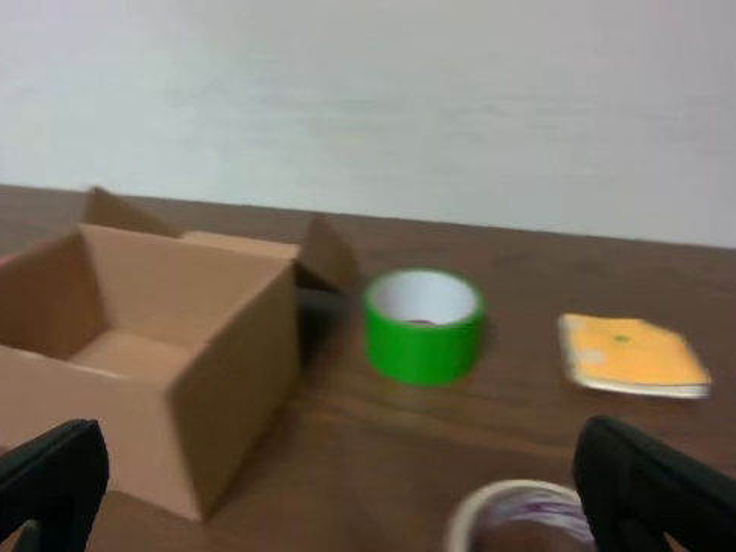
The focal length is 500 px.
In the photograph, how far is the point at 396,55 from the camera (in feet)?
1.778

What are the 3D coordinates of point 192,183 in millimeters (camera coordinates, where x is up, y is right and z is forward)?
(130, -247, 683)

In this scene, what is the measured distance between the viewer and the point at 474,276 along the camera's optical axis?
505 millimetres

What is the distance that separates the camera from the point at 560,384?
36.8 cm

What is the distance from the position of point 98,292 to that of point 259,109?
31.6 centimetres

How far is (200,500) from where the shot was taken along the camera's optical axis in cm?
25.9

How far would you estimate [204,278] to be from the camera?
351mm

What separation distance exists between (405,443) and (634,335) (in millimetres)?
204

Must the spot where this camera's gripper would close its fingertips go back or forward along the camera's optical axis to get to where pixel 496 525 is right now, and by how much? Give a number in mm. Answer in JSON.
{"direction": "forward", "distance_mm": 175}

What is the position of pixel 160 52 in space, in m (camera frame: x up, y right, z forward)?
(0.280, -0.261, 0.603)

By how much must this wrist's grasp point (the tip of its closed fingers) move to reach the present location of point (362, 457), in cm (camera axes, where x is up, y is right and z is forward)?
(-7.7, 0.3, 21.2)

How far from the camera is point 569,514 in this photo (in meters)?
0.263

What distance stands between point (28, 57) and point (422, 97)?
21.51 inches

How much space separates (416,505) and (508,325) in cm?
19.7

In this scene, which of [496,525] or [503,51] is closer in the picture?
[496,525]

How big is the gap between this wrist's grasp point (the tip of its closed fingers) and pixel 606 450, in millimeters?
48

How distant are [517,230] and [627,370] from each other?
27.1cm

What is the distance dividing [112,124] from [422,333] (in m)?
0.568

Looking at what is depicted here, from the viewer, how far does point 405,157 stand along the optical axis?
0.593 meters

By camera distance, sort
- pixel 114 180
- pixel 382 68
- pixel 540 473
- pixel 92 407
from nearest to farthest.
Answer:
pixel 92 407 → pixel 540 473 → pixel 382 68 → pixel 114 180

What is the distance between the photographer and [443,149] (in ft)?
1.899

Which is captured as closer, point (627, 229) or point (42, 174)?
point (627, 229)

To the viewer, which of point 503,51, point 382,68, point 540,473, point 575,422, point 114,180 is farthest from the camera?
point 114,180

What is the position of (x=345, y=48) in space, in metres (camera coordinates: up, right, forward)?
(0.254, -0.025, 0.551)

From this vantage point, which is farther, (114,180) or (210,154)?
(114,180)

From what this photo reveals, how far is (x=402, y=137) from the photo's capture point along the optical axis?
1.912 feet

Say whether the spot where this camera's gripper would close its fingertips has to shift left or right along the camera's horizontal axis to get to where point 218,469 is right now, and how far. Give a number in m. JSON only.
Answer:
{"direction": "left", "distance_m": 0.077}
